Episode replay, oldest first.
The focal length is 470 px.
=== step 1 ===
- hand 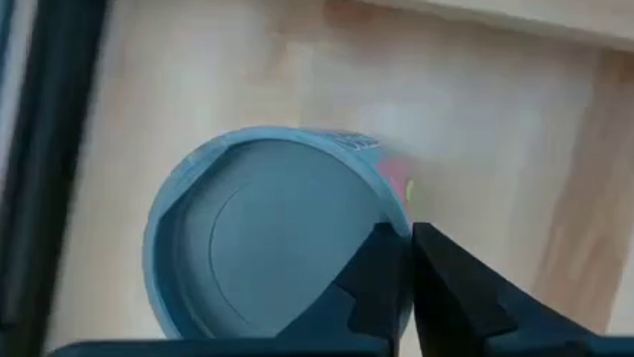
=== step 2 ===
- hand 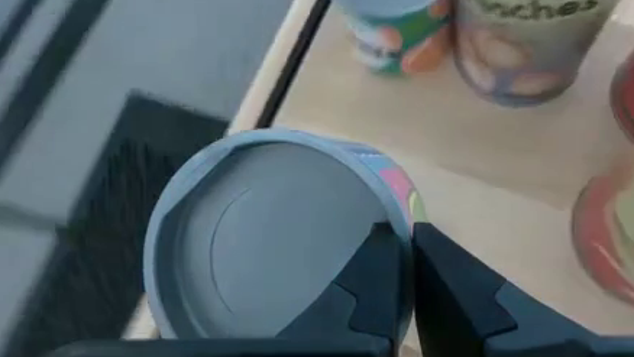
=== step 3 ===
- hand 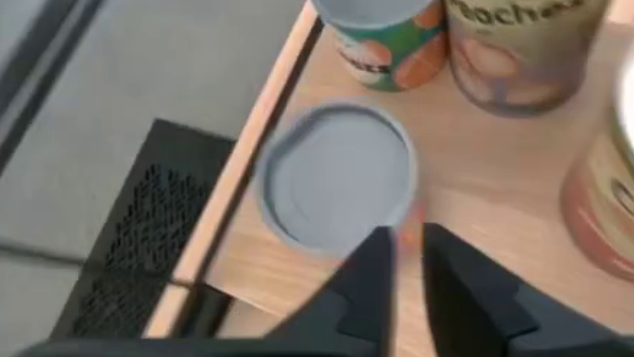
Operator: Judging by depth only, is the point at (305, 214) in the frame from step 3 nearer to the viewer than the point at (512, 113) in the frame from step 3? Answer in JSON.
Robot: {"answer": true}
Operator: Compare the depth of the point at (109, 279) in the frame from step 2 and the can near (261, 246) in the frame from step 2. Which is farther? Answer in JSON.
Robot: {"answer": "point at (109, 279) in the frame from step 2"}
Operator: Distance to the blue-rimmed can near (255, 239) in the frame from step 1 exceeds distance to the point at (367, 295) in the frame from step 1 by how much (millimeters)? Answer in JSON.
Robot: {"answer_mm": 46}
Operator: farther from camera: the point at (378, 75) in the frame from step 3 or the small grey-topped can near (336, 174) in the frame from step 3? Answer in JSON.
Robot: {"answer": "point at (378, 75) in the frame from step 3"}
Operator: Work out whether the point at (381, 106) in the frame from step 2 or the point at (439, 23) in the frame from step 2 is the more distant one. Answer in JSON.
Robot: {"answer": "point at (381, 106) in the frame from step 2"}
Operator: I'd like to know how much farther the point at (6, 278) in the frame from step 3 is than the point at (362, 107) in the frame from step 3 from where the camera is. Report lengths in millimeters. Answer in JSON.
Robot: {"answer_mm": 1226}
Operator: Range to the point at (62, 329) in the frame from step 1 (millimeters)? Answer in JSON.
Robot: {"answer_mm": 221}
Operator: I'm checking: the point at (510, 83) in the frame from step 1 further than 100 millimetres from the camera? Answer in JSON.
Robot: {"answer": true}
